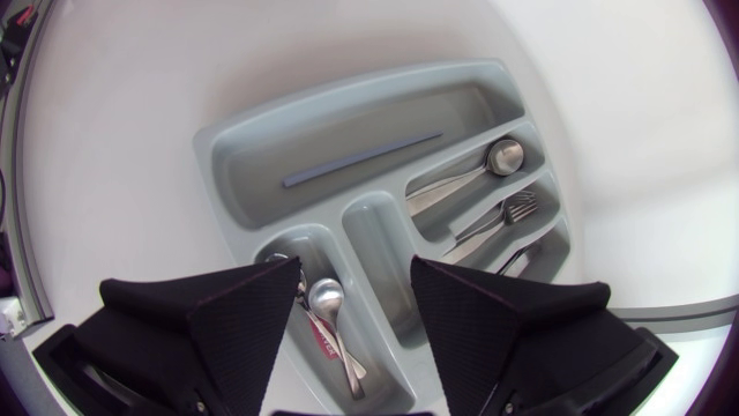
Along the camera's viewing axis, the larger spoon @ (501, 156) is 28.6 centimetres out.
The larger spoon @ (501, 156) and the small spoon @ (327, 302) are 25.6 centimetres apart.
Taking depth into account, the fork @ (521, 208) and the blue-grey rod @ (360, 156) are 22.3 centimetres apart.
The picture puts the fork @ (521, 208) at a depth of 29.4 centimetres.
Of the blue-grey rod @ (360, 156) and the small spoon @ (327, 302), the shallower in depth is the small spoon.
